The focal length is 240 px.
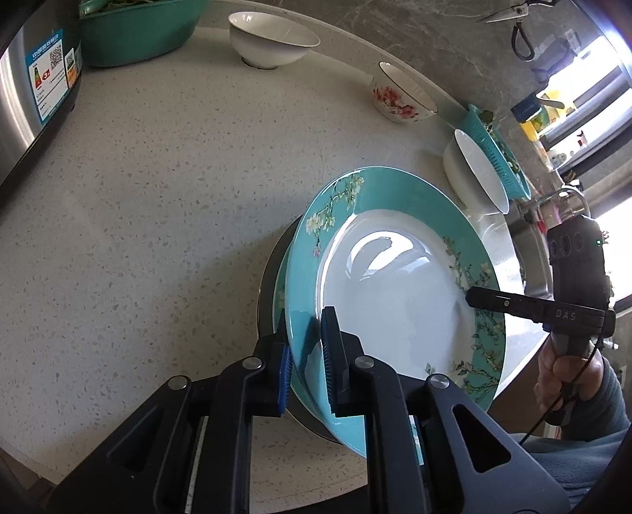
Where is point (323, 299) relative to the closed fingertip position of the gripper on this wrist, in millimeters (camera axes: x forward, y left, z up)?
(9, -7, 11)

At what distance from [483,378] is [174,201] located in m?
0.305

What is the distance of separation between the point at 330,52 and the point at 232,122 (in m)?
0.313

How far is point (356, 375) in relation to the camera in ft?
0.242

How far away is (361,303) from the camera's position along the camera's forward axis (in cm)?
15.7

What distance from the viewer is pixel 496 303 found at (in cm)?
17.2

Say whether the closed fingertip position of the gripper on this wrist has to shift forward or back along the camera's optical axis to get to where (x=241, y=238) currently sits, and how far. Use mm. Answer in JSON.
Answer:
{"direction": "forward", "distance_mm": 56}

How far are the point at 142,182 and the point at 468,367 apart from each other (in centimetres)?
33.1

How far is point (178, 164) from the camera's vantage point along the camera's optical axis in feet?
0.598

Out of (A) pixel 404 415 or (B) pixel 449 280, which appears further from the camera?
(B) pixel 449 280

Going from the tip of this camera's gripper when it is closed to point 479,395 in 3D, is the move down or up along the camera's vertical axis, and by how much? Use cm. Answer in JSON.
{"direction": "down", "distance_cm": 8.0}

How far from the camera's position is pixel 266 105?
9.82 inches

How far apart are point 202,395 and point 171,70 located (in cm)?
36.3

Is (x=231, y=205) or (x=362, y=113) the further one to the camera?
(x=362, y=113)

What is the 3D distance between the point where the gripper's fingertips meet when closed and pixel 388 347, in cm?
6.4

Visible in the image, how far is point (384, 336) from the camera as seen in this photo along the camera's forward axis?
155 mm

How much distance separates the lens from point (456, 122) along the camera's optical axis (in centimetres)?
48.9

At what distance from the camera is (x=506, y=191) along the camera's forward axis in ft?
1.191

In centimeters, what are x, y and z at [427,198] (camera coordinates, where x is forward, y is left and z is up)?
(19.0, -10.1, 5.2)

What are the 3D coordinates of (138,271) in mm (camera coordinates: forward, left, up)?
(144, 124, -9)

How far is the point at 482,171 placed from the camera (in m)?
0.368

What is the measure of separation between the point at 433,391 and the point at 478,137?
0.542 m

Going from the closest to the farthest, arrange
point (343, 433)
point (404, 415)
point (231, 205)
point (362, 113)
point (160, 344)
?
point (404, 415) < point (343, 433) < point (160, 344) < point (231, 205) < point (362, 113)

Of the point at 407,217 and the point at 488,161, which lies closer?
the point at 407,217

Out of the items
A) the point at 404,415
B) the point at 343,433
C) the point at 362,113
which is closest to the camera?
the point at 404,415

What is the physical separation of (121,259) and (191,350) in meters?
0.085

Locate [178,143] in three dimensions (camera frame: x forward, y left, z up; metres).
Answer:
(0.188, 0.126, 0.109)
